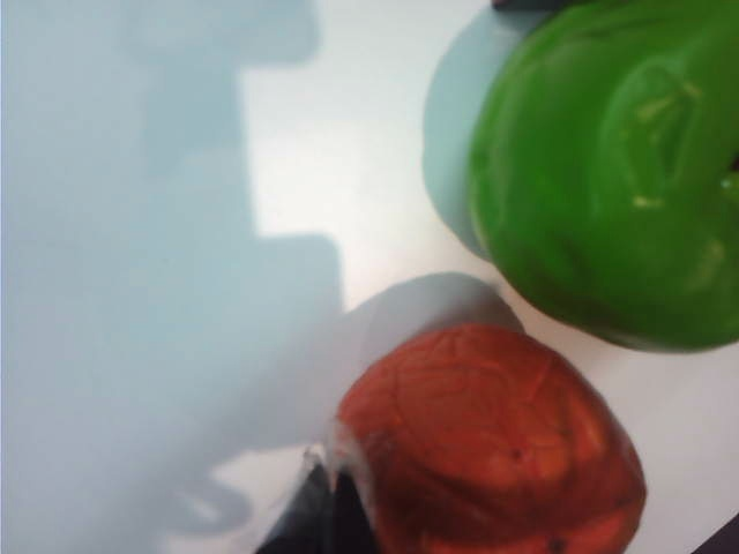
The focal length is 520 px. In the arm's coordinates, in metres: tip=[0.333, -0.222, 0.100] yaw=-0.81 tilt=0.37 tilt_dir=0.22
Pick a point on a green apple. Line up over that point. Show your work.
Green apple: pixel (611, 173)
Where the gripper would land: (307, 366)
Offset right in the image ≈ 0.045 m
Offset up in the image ≈ 0.057 m
Image right, in the arm's axes = (cos(yaw), sin(yaw)) = (cos(-0.81), sin(-0.81)) = (0.689, -0.724)
Image up, in the arm's axes = (-sin(yaw), cos(yaw)) = (0.724, 0.689)
Move = offset right × image right + offset up × image up = 0.045 × (0.689, -0.724) + 0.057 × (0.724, 0.689) = (0.072, 0.007) m
Goal = tip + move = (0.333, -0.222) + (0.072, 0.007) = (0.405, -0.215) m
Distance to move = √(0.072² + 0.007²) = 0.072 m
Lined up before the move (within 0.02 m)? 0.072 ≥ 0.02, so no
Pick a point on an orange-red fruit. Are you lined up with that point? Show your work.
Orange-red fruit: pixel (492, 444)
Where the gripper would land: (307, 366)
Offset right in the image ≈ 0.034 m
Offset up in the image ≈ 0.002 m
Image right, in the arm's axes = (cos(yaw), sin(yaw)) = (cos(-0.81), sin(-0.81)) = (0.689, -0.724)
Image up, in the arm's axes = (-sin(yaw), cos(yaw)) = (0.724, 0.689)
Move = offset right × image right + offset up × image up = 0.034 × (0.689, -0.724) + 0.002 × (0.724, 0.689) = (0.025, -0.023) m
Goal = tip + move = (0.333, -0.222) + (0.025, -0.023) = (0.358, -0.245) m
Distance to move = √(0.025² + (-0.023)²) = 0.034 m
Lined up (within 0.02 m)? 0.034 ≥ 0.02, so no
